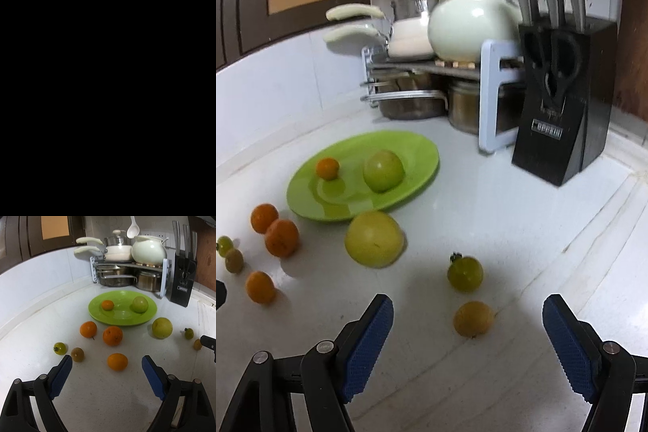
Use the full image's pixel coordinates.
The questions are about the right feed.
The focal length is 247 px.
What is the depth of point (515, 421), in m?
0.123
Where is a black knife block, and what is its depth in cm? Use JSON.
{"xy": [568, 97], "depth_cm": 23.2}
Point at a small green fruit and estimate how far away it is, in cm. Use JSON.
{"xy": [464, 273], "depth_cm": 18.4}
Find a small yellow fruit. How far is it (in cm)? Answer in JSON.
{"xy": [474, 318], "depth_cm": 15.8}
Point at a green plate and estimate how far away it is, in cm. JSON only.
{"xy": [421, 154], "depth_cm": 32.8}
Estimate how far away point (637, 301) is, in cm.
18.3
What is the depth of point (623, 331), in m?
0.165
